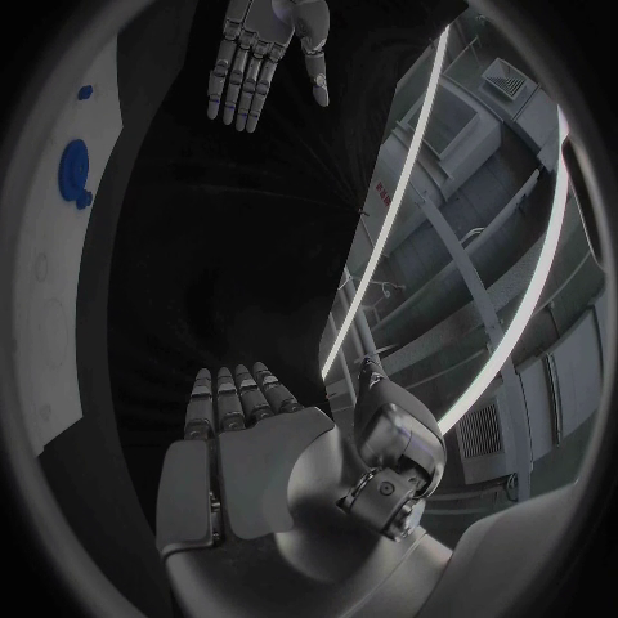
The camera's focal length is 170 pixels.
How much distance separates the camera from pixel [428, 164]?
1653 millimeters

